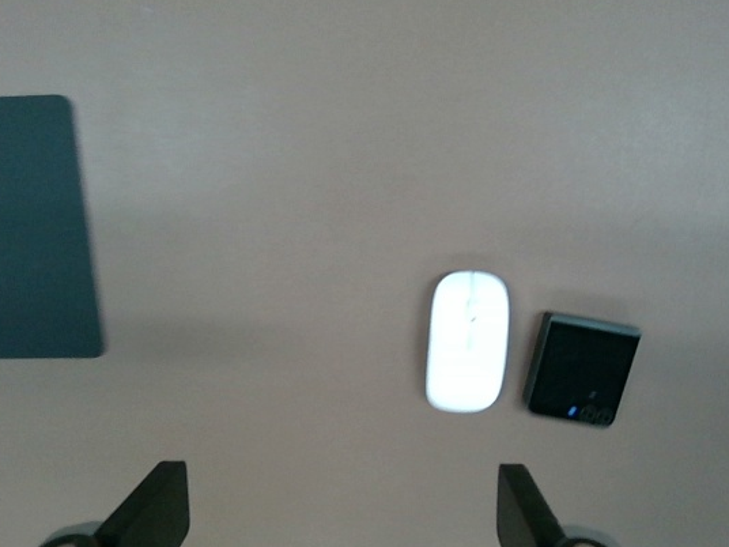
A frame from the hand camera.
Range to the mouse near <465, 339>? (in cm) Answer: 39.3 cm
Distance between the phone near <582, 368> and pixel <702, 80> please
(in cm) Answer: 22.6 cm
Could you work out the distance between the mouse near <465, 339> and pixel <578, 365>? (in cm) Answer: 9.3 cm
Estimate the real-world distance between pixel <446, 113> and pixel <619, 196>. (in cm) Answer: 14.4 cm
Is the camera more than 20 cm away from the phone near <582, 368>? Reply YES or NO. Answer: YES
